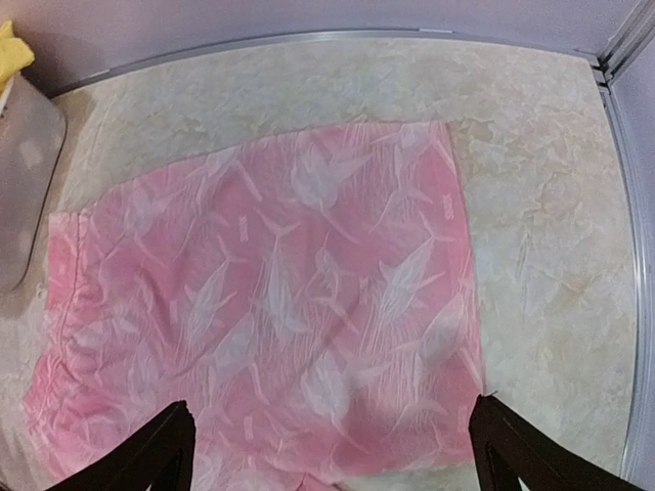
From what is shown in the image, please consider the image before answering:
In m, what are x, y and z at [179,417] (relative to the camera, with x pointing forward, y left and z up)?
(0.085, 0.043, -0.050)

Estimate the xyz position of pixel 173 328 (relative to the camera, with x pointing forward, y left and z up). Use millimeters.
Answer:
(336, 164, -89)

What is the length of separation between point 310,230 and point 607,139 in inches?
14.60

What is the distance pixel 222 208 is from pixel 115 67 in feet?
1.124

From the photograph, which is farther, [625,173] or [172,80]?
[172,80]

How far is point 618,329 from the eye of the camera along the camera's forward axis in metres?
0.277

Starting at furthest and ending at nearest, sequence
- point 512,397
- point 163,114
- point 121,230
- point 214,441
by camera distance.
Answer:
point 163,114 > point 121,230 > point 214,441 > point 512,397

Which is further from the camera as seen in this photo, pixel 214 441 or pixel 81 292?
pixel 81 292

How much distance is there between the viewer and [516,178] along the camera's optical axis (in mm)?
321

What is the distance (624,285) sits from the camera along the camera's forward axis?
11.17 inches

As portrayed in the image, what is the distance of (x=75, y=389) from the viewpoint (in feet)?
1.039

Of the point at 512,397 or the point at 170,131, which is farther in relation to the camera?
the point at 170,131

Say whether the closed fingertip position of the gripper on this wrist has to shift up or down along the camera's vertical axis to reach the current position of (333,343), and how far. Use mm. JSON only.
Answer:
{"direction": "down", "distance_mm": 39}

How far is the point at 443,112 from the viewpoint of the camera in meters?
0.344

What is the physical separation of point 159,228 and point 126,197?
0.069 m

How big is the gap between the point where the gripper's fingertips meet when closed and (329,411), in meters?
0.234

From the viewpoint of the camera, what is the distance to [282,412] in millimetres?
307

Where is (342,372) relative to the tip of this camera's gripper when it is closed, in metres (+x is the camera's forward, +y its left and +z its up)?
(0.215, -0.011, -0.066)

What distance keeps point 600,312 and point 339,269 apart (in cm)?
28.1

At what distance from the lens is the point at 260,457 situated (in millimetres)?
301

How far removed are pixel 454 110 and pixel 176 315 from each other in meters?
0.368

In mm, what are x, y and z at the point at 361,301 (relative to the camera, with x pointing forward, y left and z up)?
(319, -30, -52)

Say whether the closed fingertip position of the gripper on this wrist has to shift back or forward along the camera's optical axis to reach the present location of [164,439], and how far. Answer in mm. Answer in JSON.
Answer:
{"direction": "back", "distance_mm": 19}

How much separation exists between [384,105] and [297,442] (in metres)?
0.356

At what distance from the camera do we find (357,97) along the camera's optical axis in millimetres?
359

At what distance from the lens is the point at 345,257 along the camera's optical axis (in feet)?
1.075

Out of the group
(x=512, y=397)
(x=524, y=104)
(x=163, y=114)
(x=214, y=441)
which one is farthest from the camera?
(x=163, y=114)
